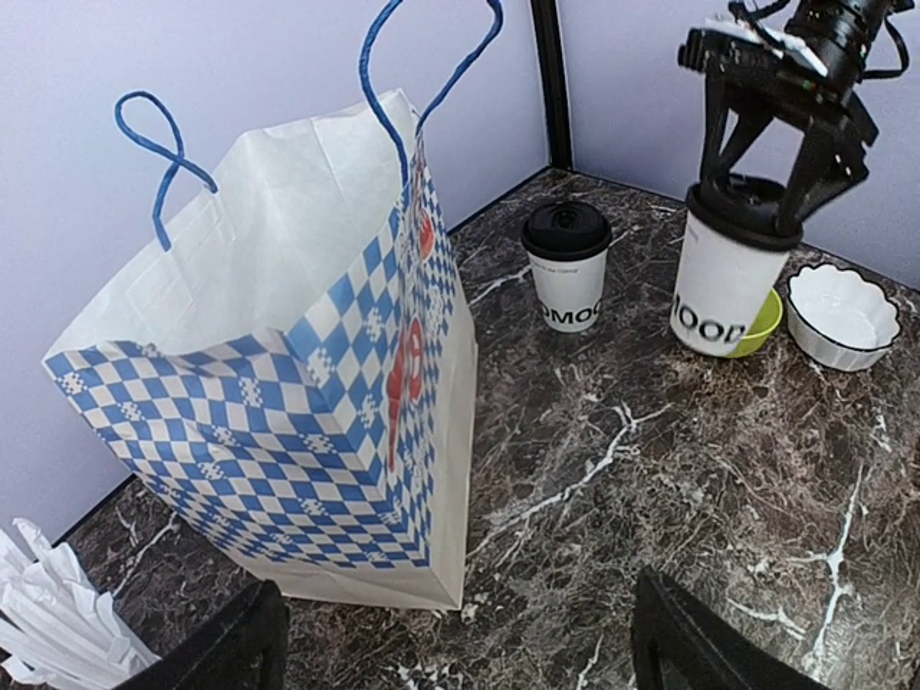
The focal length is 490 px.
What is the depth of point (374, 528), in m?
0.22
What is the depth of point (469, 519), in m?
0.38
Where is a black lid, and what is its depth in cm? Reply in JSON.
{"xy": [564, 230], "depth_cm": 42.7}
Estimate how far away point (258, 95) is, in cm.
45.5
